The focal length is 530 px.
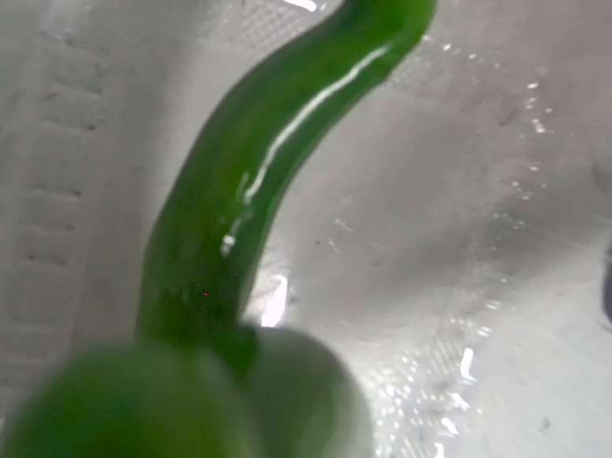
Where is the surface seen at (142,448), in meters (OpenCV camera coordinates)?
(-0.020, 0.024, 0.063)

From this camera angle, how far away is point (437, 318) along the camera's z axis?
0.396 ft

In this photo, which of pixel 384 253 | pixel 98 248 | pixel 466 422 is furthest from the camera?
pixel 466 422

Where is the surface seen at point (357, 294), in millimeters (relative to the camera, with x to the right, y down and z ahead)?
(9, 12, 111)

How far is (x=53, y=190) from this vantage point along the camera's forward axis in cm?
8.1

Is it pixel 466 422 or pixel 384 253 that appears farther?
pixel 466 422

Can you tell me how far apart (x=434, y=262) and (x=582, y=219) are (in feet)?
0.121

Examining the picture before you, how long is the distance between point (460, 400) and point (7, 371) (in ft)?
0.316

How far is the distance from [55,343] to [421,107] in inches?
3.08

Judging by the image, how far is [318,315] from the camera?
0.109 meters

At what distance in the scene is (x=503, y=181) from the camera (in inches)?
4.58

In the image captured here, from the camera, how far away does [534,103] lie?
0.113m

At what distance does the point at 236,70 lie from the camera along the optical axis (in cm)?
8.7

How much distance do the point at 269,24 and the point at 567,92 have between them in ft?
0.214

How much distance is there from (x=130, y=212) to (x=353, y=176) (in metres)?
0.042

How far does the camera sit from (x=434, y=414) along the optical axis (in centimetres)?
12.9

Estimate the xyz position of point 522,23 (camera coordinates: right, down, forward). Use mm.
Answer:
(40, -37, 106)

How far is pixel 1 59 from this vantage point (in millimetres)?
72

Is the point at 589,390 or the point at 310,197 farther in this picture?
the point at 589,390

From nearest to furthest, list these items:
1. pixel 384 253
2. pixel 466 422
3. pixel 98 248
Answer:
pixel 98 248 < pixel 384 253 < pixel 466 422

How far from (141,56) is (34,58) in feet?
0.054

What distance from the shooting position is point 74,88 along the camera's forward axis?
7.7cm
